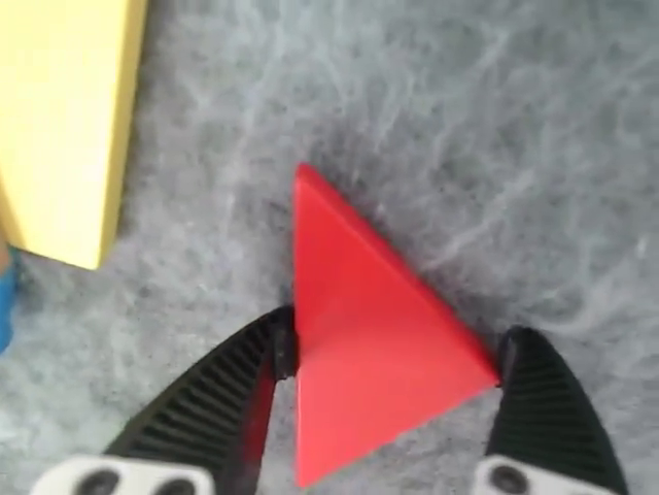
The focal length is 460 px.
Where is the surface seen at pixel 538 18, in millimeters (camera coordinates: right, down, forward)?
(34, -39, 80)

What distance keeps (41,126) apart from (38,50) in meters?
0.014

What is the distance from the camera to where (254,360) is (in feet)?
0.329

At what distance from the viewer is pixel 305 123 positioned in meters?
0.090

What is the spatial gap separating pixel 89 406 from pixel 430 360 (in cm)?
9.9

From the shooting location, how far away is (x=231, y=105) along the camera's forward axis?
89 mm

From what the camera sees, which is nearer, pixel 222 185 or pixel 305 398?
pixel 222 185

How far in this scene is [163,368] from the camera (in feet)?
0.412

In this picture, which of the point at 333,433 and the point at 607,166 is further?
the point at 333,433

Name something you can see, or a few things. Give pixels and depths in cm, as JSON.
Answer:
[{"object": "red triangle", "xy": [361, 341], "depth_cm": 10.9}]

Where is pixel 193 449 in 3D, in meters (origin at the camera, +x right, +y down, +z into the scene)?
(-0.025, 0.034, 0.080)

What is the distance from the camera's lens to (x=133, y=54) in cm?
8.2

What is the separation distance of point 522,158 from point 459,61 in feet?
0.076

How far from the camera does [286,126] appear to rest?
0.091 m

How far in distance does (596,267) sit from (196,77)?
9.3 cm

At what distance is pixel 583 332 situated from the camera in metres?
0.113

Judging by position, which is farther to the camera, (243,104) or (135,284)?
(135,284)

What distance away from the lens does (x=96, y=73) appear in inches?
3.15
